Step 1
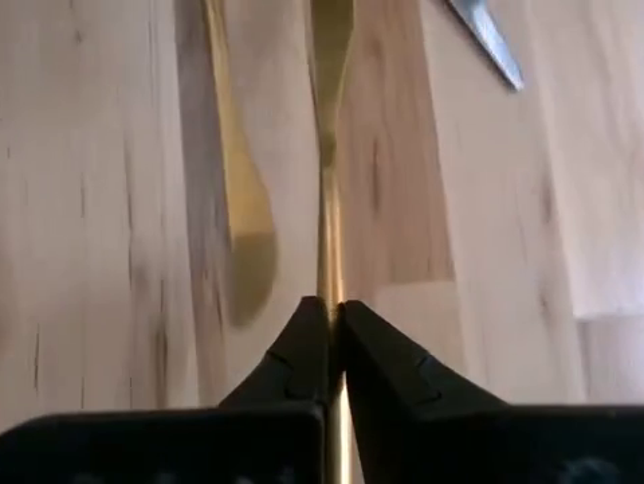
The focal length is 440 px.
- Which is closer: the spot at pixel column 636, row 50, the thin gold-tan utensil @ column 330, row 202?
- The thin gold-tan utensil @ column 330, row 202 is nearer.
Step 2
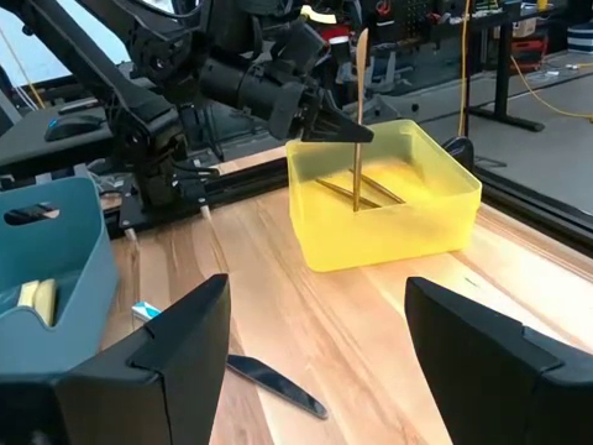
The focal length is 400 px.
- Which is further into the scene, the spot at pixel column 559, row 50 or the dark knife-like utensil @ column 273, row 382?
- Farther: the spot at pixel column 559, row 50
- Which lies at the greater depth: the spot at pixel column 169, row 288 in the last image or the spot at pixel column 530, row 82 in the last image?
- That's the spot at pixel column 530, row 82 in the last image.
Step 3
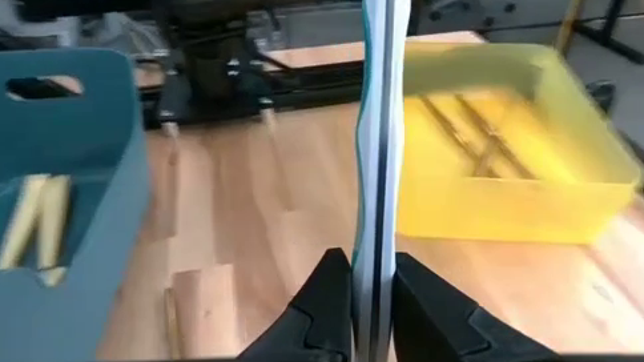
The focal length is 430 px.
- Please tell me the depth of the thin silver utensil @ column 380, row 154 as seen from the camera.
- 8.6 cm or so.
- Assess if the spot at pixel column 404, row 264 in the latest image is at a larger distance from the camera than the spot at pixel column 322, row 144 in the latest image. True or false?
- false
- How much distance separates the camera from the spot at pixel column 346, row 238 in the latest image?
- I'd estimate 34.8 cm.
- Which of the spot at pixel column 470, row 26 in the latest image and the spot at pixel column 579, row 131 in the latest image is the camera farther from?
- The spot at pixel column 470, row 26 in the latest image is more distant.
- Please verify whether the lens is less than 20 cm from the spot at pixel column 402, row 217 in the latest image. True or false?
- false
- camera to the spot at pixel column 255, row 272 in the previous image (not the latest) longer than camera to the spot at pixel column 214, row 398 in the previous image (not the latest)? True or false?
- true
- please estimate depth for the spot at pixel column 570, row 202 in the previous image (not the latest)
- The camera is 201.4 cm from the spot at pixel column 570, row 202 in the previous image (not the latest).
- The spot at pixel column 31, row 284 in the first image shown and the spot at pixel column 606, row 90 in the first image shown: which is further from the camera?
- The spot at pixel column 606, row 90 in the first image shown, I'd say.
